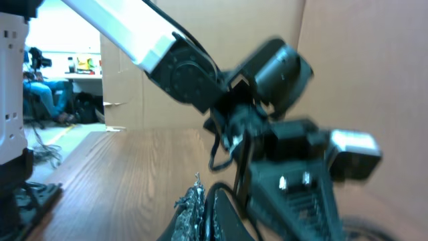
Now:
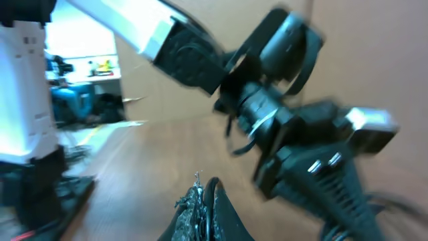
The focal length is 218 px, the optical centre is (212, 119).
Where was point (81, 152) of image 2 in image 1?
[49, 153]
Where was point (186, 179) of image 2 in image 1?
[163, 193]
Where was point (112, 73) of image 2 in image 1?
[92, 73]
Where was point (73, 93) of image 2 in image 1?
[48, 88]
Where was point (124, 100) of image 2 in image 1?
[104, 103]
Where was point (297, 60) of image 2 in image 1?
moved
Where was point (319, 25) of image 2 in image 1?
[304, 51]
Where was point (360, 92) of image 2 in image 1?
[338, 119]
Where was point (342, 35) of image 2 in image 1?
[325, 64]
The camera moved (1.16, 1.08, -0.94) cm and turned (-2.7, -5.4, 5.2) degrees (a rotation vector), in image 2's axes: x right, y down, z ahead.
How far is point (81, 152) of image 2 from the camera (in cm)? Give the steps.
Same point in image 1: (49, 153)
Lens distortion: small
Corrected for the turn = (49, 153) rotated by (2.7, 5.4, -5.2) degrees = (83, 154)
Parallax in x = 83 − 81 = 2 px, too small to triangulate
Depth ≈ 265.6 cm
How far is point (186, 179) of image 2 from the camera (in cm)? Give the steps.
Same point in image 1: (163, 193)
Lens distortion: small
Corrected for the turn = (163, 193) rotated by (2.7, 5.4, -5.2) degrees = (191, 184)
Parallax in x = 191 − 186 = 5 px, too small to triangulate
Depth ≈ 52.7 cm
